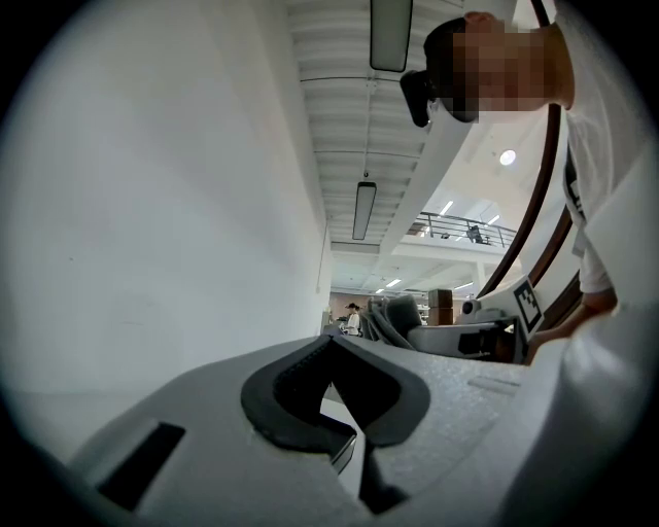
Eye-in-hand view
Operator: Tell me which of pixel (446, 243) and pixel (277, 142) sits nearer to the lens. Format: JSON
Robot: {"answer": "pixel (277, 142)"}
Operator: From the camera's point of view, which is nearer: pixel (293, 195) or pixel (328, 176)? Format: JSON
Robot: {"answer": "pixel (293, 195)"}
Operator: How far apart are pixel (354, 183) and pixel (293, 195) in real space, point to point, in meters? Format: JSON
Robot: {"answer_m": 1.15}
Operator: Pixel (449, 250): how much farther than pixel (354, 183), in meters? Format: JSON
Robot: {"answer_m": 1.46}
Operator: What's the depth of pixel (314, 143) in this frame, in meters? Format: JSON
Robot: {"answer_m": 1.40}
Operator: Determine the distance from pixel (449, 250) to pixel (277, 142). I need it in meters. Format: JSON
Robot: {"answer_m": 4.27}
